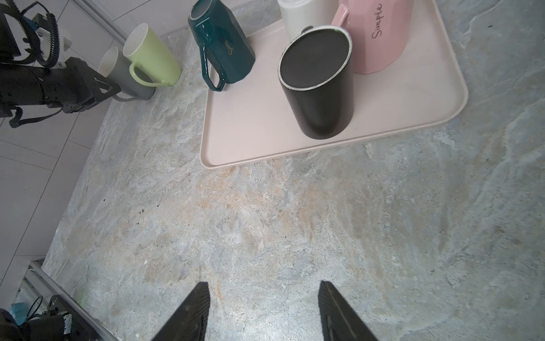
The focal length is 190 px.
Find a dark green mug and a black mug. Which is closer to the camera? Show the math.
Dark green mug: at (220, 38), depth ≈ 33.1 cm
Black mug: at (315, 65), depth ≈ 21.0 cm
Depths: 21.0 < 33.1
Closer to the camera: black mug
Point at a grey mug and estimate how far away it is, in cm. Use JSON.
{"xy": [114, 65], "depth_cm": 45.6}
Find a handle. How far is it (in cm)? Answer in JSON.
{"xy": [213, 87], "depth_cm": 39.4}
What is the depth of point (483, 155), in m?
0.206
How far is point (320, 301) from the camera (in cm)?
9.2
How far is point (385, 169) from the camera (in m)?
0.242
